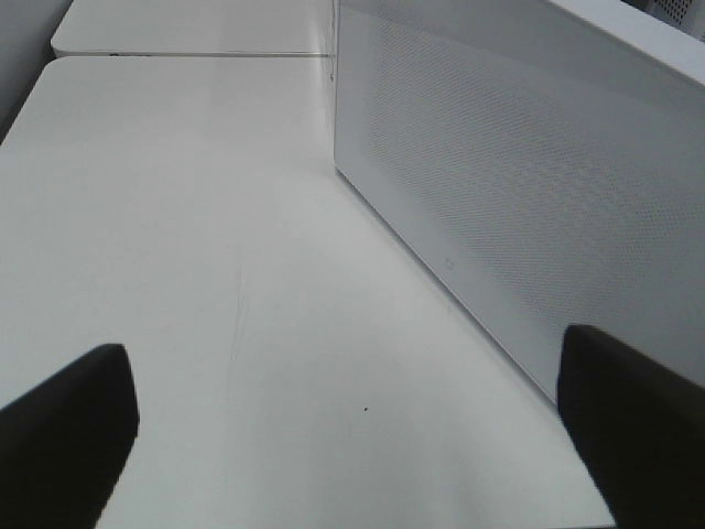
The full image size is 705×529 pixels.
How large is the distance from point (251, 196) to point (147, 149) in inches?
5.19

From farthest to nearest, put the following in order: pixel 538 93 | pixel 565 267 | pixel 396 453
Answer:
1. pixel 396 453
2. pixel 565 267
3. pixel 538 93

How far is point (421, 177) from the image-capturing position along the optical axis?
42.5 cm

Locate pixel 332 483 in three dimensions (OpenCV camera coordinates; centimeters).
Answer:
(-1.2, 15.4, 34.8)

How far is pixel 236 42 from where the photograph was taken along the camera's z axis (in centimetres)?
71.2

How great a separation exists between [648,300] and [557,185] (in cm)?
7.7

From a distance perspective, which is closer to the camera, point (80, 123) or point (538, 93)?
point (538, 93)

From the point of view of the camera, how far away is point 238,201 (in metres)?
0.516

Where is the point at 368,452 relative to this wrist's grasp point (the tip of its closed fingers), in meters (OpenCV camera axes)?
(0.012, 0.108, 0.241)

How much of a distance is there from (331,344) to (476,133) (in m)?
0.188

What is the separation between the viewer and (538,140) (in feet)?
1.018

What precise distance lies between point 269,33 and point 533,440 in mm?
593

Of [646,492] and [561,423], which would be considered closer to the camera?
[646,492]

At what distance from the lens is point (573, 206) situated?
0.308 meters

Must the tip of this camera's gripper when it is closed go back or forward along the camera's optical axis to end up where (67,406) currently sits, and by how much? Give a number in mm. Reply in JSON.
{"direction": "back", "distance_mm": 26}

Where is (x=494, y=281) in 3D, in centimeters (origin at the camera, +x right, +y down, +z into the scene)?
(10.5, 3.0, 39.9)

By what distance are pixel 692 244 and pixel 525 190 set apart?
9.9cm

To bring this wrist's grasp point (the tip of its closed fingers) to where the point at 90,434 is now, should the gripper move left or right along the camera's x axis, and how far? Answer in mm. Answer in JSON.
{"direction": "left", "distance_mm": 48}

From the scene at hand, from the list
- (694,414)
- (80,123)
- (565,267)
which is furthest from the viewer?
(80,123)

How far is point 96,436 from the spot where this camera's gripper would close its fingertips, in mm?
51

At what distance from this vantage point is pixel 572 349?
11.5 cm

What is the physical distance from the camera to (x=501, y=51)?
30.8 cm

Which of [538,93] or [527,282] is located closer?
[538,93]

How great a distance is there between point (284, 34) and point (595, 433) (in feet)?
2.327

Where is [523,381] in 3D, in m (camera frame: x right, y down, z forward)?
(0.127, 0.104, 0.401)

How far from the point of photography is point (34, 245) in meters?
0.469

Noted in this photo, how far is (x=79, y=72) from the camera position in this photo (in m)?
0.650
